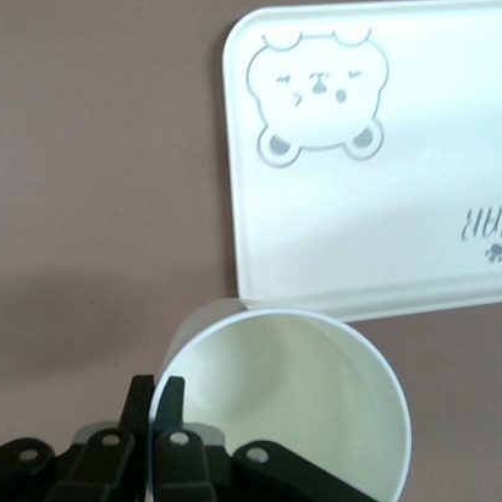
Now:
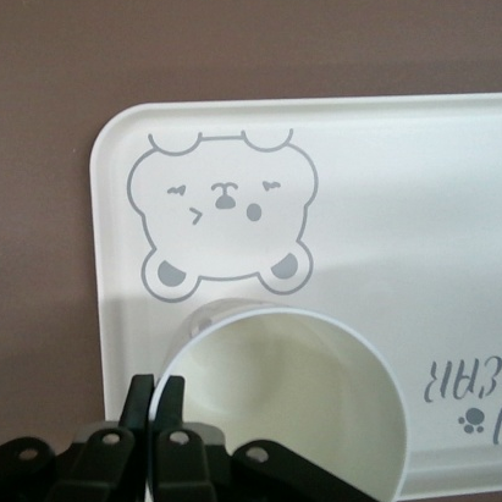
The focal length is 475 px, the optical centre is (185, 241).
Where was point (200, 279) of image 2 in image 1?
[301, 149]
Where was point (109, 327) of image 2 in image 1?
[234, 187]
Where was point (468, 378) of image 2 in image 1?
[493, 221]
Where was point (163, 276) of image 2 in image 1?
[273, 147]
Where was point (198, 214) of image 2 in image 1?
[299, 98]
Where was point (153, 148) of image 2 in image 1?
[265, 45]
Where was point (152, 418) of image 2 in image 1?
on the gripper
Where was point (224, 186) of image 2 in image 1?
[318, 75]
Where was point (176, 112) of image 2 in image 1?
[285, 15]
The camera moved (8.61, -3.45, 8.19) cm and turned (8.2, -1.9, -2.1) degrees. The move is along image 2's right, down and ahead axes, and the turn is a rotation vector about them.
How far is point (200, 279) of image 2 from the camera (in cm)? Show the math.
In image 1: (301, 149)
Lens distortion: small
With the camera's turn undone = (301, 149) rotated by (-8.2, 1.9, 2.1) degrees = (318, 222)
Shift in x = 318 - 200 = 118 px
Pixels from centre = 318 - 185 = 133 px
Depth = (focal length * move right - pixels from centre * move ahead) / shift = (475 * 8.61 - 133 * 8.19) / 118 = (4089.75 - 1089.27) / 118 = 3000.48 / 118 = 25.4 cm
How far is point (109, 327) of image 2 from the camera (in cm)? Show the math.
In image 1: (234, 187)
Lens distortion: small
With the camera's turn undone = (234, 187) rotated by (-8.2, 1.9, 2.1) degrees = (250, 257)
Shift in x = 250 - 109 = 141 px
Pixels from centre = 250 - 185 = 65 px
Depth = (focal length * move right - pixels from centre * move ahead) / shift = (475 * 8.61 - 65 * 8.19) / 141 = (4089.75 - 532.35) / 141 = 3557.4 / 141 = 25.2 cm
